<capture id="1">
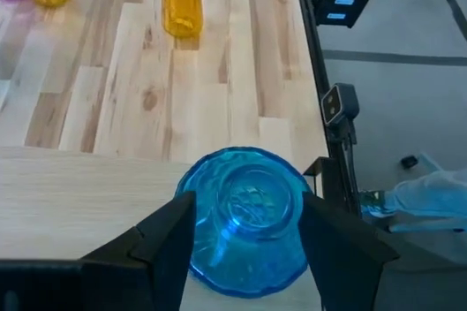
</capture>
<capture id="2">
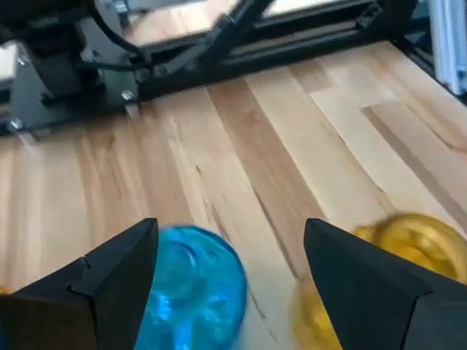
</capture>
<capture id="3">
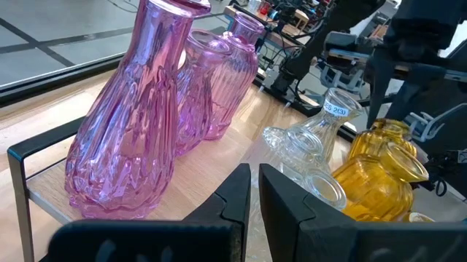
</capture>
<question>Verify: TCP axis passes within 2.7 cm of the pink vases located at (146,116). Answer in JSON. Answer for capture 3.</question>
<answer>{"estimate": false}</answer>
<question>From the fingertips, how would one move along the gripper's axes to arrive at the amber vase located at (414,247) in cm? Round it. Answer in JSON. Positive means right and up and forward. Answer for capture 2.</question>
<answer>{"right_cm": 7, "up_cm": -1, "forward_cm": 0}</answer>
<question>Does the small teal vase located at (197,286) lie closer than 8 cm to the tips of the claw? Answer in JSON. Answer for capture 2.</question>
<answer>{"estimate": true}</answer>
